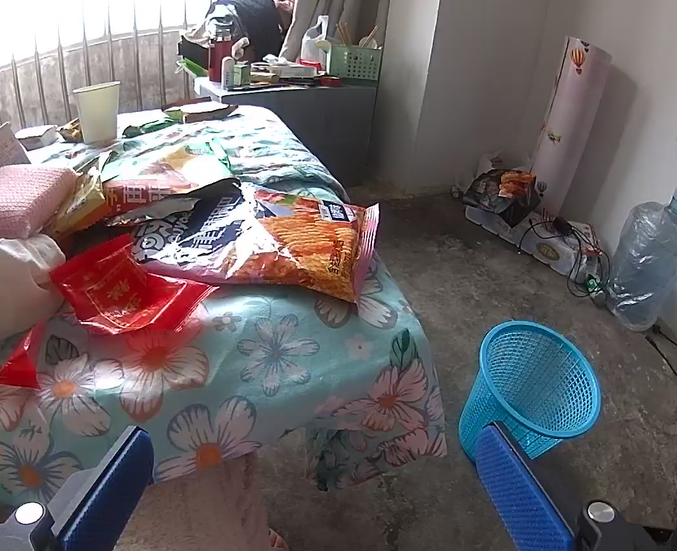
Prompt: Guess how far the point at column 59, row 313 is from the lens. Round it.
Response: 23 cm.

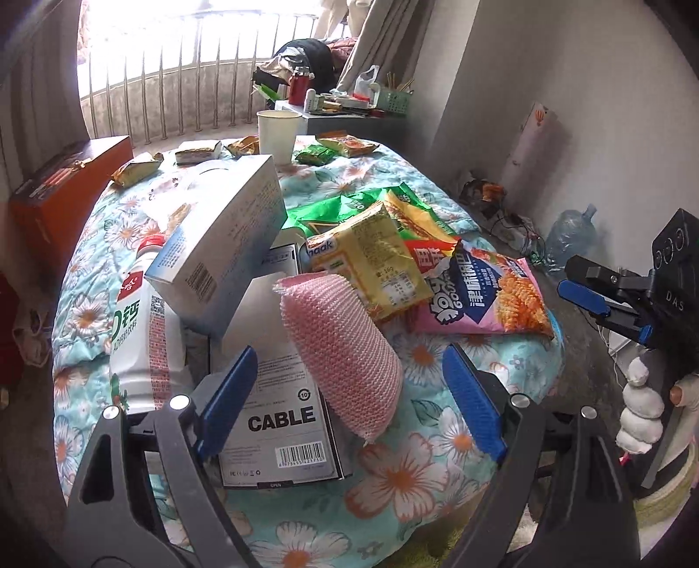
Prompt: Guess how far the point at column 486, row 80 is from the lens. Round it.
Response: 104 cm.

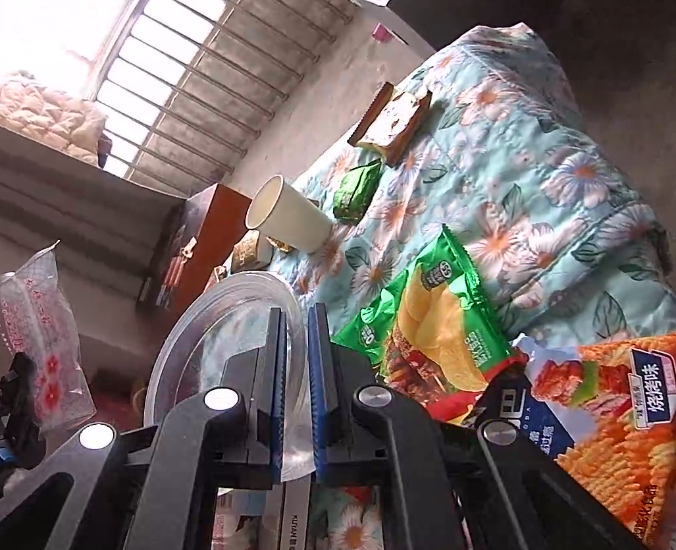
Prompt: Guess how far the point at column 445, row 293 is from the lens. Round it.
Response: 31 cm.

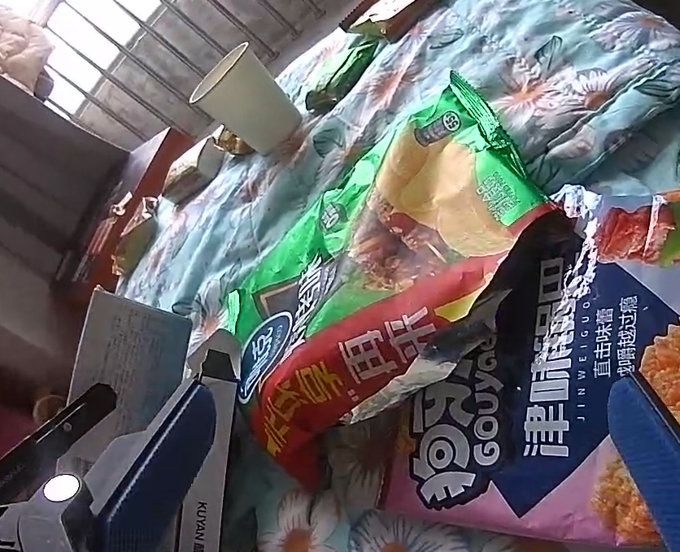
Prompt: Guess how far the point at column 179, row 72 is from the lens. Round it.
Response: 225 cm.

